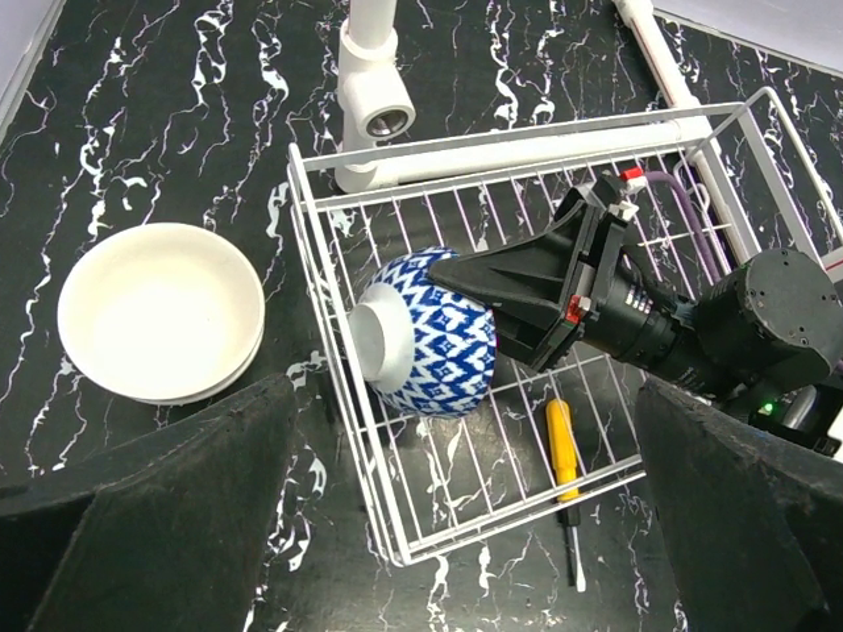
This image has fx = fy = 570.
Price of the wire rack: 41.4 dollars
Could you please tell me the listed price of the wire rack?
41.4 dollars
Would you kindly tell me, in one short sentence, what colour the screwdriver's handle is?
The screwdriver's handle is yellow.
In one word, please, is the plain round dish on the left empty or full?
Empty
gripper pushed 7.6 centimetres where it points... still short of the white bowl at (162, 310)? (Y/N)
Y
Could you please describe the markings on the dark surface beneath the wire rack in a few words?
White, marble-like veins
